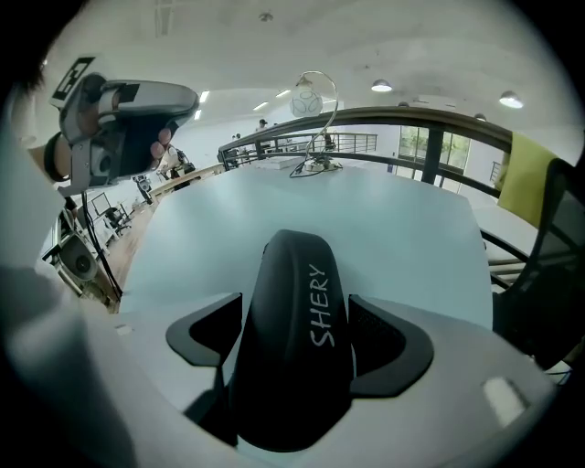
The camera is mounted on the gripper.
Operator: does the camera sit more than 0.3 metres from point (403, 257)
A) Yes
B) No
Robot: B)
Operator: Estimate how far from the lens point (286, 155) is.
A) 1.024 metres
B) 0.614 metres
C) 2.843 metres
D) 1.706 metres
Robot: A)
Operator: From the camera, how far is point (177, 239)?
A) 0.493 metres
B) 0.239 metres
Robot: B)
